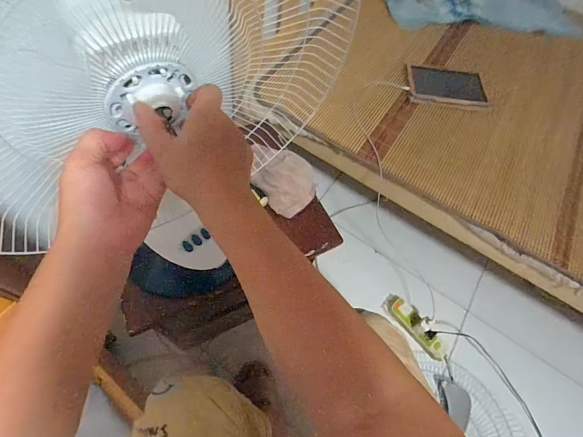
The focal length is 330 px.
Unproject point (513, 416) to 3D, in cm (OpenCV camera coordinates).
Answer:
(57.4, 51.1, 93.6)

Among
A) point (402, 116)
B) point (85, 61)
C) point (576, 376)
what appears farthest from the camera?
point (576, 376)

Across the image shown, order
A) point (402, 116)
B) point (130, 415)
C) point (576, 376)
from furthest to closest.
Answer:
point (576, 376)
point (402, 116)
point (130, 415)

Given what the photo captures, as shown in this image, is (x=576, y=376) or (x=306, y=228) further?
(x=576, y=376)

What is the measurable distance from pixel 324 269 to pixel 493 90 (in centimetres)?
77.6

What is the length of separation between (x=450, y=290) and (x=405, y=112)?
578 mm

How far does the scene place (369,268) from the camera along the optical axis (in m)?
1.16

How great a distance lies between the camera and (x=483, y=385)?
964mm

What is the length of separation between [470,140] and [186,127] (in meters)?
0.91

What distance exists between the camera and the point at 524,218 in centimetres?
78.3

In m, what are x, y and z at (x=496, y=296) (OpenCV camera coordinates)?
(0.670, 0.250, 1.151)

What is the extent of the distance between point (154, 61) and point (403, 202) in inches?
36.99

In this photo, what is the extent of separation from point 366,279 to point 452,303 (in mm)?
264

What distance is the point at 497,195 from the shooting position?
839 mm

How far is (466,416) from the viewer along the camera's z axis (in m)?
0.94

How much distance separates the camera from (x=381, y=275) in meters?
1.14

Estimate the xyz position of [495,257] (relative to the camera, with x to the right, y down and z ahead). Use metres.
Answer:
(0.506, 0.094, 0.871)

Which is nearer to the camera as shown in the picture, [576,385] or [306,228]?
[306,228]

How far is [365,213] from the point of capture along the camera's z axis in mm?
1143

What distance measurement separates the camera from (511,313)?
1146 mm

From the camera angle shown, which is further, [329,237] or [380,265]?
[380,265]

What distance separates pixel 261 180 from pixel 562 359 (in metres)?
1.10

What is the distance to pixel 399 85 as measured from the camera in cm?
96.3
